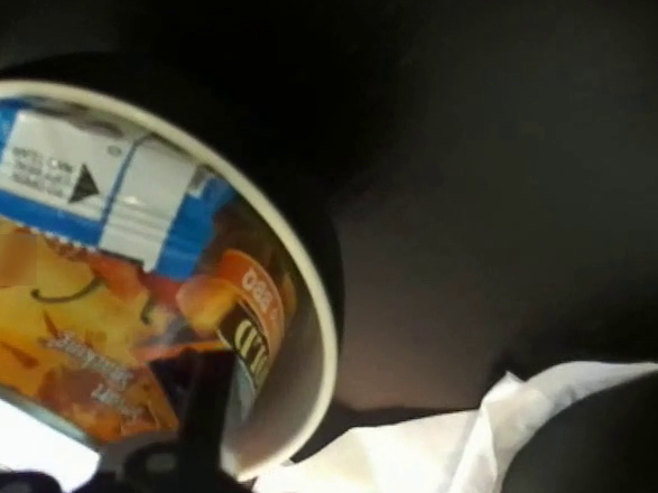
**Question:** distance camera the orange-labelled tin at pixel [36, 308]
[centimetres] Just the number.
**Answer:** 15

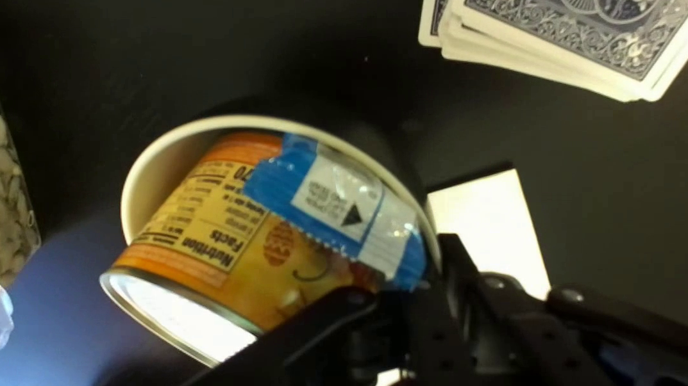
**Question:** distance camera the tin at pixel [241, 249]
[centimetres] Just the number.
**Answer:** 13

